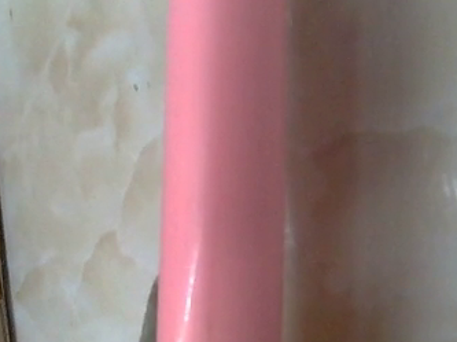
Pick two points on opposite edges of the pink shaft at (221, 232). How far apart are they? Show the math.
Actual span ≈ 1.3 cm
Edge pixels: (162, 231), (283, 235)
Span in the image = √((283 − 162)² + (235 − 231)²) = 121 px
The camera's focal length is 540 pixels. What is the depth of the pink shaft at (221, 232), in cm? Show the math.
Depth = focal length × actual span / span in the image = 540 × 1.3 / 121 = 5.8 cm
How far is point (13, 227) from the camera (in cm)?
14.8
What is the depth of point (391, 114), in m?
0.065
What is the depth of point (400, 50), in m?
0.062
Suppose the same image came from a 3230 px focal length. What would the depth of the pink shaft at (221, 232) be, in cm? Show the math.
Depth = focal length × actual span / span in the image = 3230 × 1.3 / 121 = 34.7 cm
